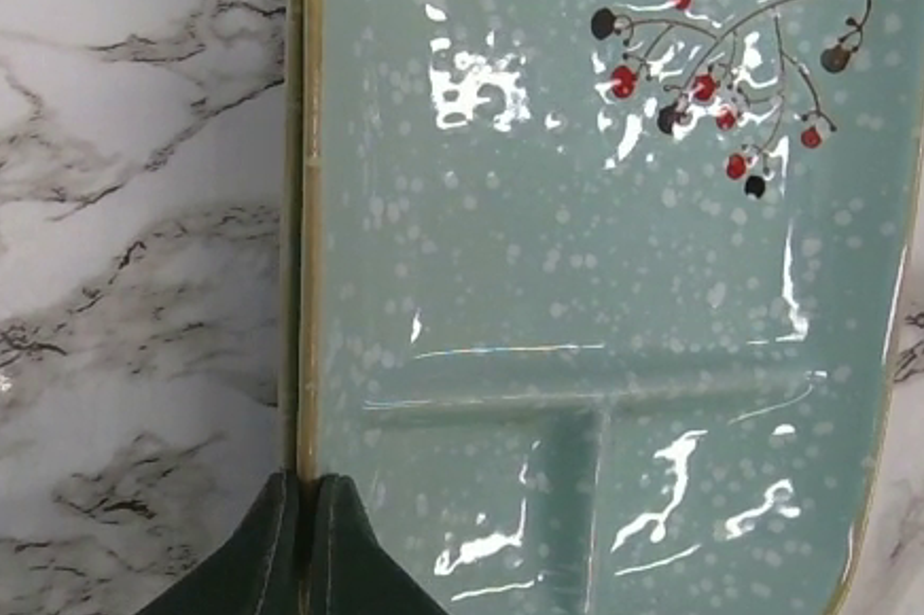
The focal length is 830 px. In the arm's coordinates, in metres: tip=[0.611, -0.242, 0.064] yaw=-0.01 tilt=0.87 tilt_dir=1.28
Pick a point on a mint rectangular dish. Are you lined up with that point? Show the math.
Mint rectangular dish: pixel (613, 102)
Going straight down, the gripper lands at: (269, 465)
Gap right in the picture ≈ 0.080 m
Gap up in the picture ≈ 0.083 m
Picture right, in the arm's axes = (cos(yaw), sin(yaw)) = (cos(-0.01), sin(-0.01)) = (1.000, -0.010)
Picture up, in the arm's axes = (-sin(yaw), cos(yaw)) = (0.010, 1.000)
Move = gap right × picture right + gap up × picture up = 0.080 × (1.000, -0.010) + 0.083 × (0.010, 1.000) = (0.081, 0.082) m
Target = tip + move = (0.611, -0.242) + (0.081, 0.082) = (0.692, -0.160) m
Distance to move = √(0.081² + 0.082²) = 0.115 m
Lined up (within 0.02 m)? 0.115 ≥ 0.02, so no
